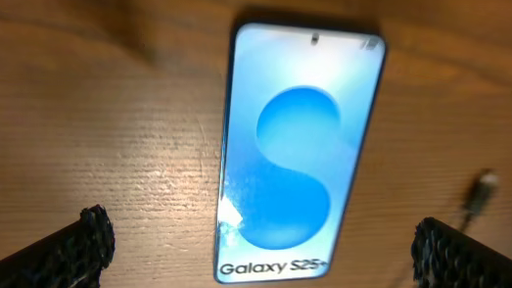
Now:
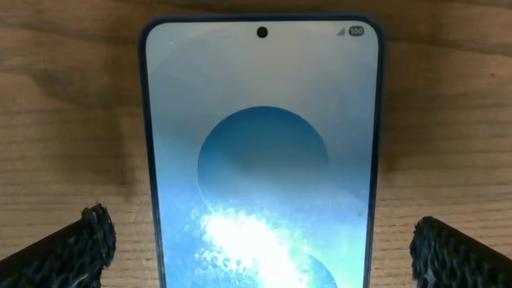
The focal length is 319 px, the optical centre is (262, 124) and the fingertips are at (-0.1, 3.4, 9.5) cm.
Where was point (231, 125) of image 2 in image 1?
[286, 97]
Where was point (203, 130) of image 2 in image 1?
[265, 98]
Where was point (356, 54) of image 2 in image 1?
[369, 59]
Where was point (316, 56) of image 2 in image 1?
[345, 57]
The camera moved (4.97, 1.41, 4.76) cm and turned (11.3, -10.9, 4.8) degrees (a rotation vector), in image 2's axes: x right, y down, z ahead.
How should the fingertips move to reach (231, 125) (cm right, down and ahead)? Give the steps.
Same point in image 1: (286, 97)
Lens distortion: small
Corrected for the turn = (286, 97) rotated by (-11.3, 10.9, -4.8) degrees = (349, 156)
Parallax in x = 349 − 231 = 118 px
Pixels from centre = 349 − 262 = 87 px
Depth = (focal length × move right − pixels from centre × move ahead) ÷ parallax = (319 × 4.97 − 87 × 4.76) ÷ 118 = (1585.43 − 414.12) ÷ 118 = 1171.31 ÷ 118 = 9.9 cm
Right of the camera = (x − centre x) × depth ÷ focal length = (231 − 262) × 9.9 ÷ 319 = -1.0 cm
Down from the camera = (y − centre y) × depth ÷ focal length = (125 − 124) × 9.9 ÷ 319 = 0.0 cm
Offset = (right, down, depth) − fingertips = (-1.0, 0.0, 9.9) − (-0.1, 3.4, 9.5) = (-0.9, -3.4, 0.4) cm
If I closed now, would that point be between the fingertips? no
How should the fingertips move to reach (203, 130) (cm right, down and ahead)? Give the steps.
Same point in image 1: (265, 98)
Lens distortion: small
Corrected for the turn = (265, 98) rotated by (-11.3, 10.9, -4.8) degrees = (327, 159)
Parallax in x = 327 − 203 = 124 px
Pixels from centre = 327 − 262 = 65 px
Depth = (focal length × move right − pixels from centre × move ahead) ÷ parallax = (319 × 4.97 − 65 × 4.76) ÷ 124 = (1585.43 − 309.4) ÷ 124 = 1276.03 ÷ 124 = 10.3 cm
Right of the camera = (x − centre x) × depth ÷ focal length = (203 − 262) × 10.3 ÷ 319 = -1.9 cm
Down from the camera = (y − centre y) × depth ÷ focal length = (130 − 124) × 10.3 ÷ 319 = 0.2 cm
Offset = (right, down, depth) − fingertips = (-1.9, 0.2, 10.3) − (-0.1, 3.4, 9.5) = (-1.8, -3.2, 0.8) cm
If I closed now, would that point be between the fingertips? no
